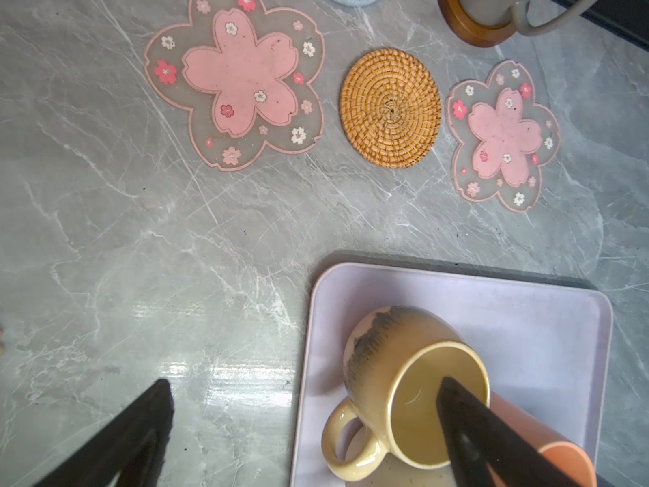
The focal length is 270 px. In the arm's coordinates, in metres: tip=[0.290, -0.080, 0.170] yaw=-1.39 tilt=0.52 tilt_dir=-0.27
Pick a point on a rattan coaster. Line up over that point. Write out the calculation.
Rattan coaster: at (390, 97)
Going straight down, the gripper lands at: (265, 297)
Gap right in the image ≈ 0.120 m
Gap up in the image ≈ 0.179 m
Image right, in the arm's axes = (cos(yaw), sin(yaw)) = (cos(-1.39), sin(-1.39)) = (0.180, -0.984)
Image up, in the arm's axes = (-sin(yaw), cos(yaw)) = (0.984, 0.180)
Move = gap right × image right + gap up × image up = 0.120 × (0.180, -0.984) + 0.179 × (0.984, 0.180) = (0.198, -0.086) m
Goal = tip + move = (0.290, -0.080) + (0.198, -0.086) = (0.488, -0.166) m
Distance to move = √(0.198² + (-0.086)²) = 0.216 m
Lined up before the move (within 0.02 m)? 0.216 ≥ 0.02, so no
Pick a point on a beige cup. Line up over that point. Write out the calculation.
Beige cup: at (403, 349)
Going straight down, the gripper lands at: (265, 297)
Gap right in the image ≈ 0.086 m
Gap up in the image ≈ -0.020 m
Image right, in the arm's axes = (cos(yaw), sin(yaw)) = (cos(-1.39), sin(-1.39)) = (0.180, -0.984)
Image up, in the arm's axes = (-sin(yaw), cos(yaw)) = (0.984, 0.180)
Move = gap right × image right + gap up × image up = 0.086 × (0.180, -0.984) + (-0.020) × (0.984, 0.180) = (-0.004, -0.088) m
Goal = tip + move = (0.290, -0.080) + (-0.004, -0.088) = (0.286, -0.168) m
Distance to move = √((-0.004)² + (-0.088)²) = 0.088 m
Lined up before the move (within 0.02 m)? 0.088 ≥ 0.02, so no
